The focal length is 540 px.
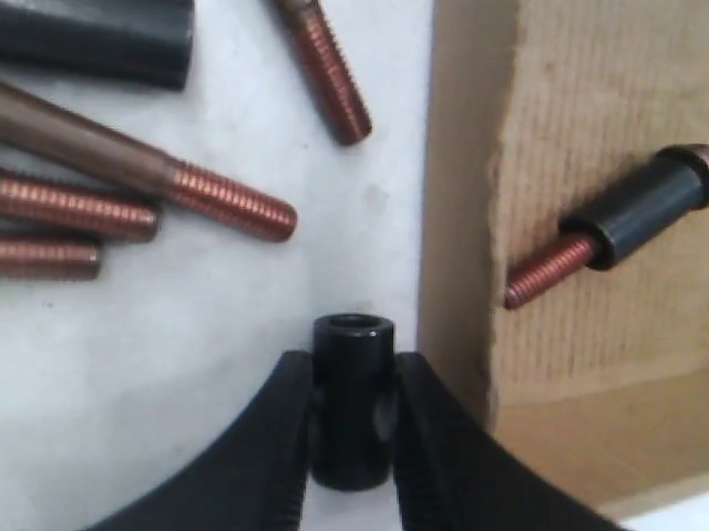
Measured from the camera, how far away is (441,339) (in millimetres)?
126

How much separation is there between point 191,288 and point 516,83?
0.08 m

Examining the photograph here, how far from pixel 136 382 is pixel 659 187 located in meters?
0.14

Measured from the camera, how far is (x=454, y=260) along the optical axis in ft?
0.39

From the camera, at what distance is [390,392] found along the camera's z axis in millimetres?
110

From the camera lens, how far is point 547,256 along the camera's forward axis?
14.0 cm

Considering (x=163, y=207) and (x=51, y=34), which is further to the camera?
(x=163, y=207)

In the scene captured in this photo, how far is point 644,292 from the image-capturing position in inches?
6.62

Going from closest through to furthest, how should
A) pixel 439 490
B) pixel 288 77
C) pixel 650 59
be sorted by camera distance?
pixel 439 490 → pixel 288 77 → pixel 650 59

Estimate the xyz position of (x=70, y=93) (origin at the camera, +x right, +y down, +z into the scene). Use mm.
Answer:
(-52, -27, 100)

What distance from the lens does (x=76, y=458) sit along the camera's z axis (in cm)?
11.4

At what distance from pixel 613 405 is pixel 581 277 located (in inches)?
1.57

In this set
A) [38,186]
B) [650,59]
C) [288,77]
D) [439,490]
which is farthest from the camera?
[650,59]

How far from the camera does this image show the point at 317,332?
4.40 inches

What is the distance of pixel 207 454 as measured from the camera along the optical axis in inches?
3.01

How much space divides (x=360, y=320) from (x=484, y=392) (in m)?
0.03

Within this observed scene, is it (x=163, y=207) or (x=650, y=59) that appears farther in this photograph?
(x=650, y=59)

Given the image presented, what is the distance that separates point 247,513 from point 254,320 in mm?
64

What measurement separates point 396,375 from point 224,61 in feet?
0.23

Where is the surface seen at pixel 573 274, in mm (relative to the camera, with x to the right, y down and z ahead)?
(62, 10, 156)

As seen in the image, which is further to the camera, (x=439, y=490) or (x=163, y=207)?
(x=163, y=207)

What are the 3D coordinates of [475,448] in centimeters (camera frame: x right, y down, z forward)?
(1.8, 3.0, 8.0)

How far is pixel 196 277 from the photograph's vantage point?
0.12 meters
